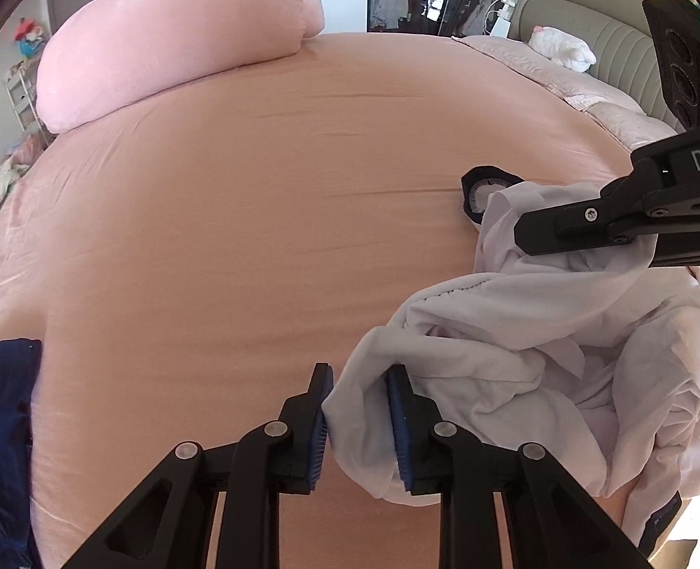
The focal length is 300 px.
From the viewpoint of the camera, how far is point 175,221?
225 mm

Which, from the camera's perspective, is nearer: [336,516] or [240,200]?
[336,516]

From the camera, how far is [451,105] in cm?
36.3

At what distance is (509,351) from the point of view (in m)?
0.102

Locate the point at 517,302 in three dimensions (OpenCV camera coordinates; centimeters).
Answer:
(6.0, 0.6, 9.5)

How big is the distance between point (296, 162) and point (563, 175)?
309 millimetres

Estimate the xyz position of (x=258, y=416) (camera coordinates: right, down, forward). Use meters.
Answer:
(-0.047, 0.067, 0.137)

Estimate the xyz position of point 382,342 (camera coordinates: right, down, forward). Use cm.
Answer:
(1.1, 2.0, 10.2)

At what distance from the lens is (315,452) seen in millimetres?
72

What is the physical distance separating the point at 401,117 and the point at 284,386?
333mm

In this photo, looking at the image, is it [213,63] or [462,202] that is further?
[213,63]

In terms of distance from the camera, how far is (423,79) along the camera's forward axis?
0.439 meters

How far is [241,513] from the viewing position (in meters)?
0.045

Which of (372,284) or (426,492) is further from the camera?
(372,284)

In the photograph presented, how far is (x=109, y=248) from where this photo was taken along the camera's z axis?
0.211m

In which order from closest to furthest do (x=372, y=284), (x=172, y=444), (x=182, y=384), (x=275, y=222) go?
(x=172, y=444) → (x=182, y=384) → (x=372, y=284) → (x=275, y=222)

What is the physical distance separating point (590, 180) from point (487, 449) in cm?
39.3

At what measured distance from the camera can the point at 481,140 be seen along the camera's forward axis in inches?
11.90

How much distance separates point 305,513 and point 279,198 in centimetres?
22.1

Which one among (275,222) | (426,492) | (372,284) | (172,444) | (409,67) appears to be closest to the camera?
(426,492)

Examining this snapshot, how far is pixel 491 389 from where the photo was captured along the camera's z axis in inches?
4.15

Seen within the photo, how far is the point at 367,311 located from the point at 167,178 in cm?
26.7

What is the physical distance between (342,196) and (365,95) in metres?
0.252
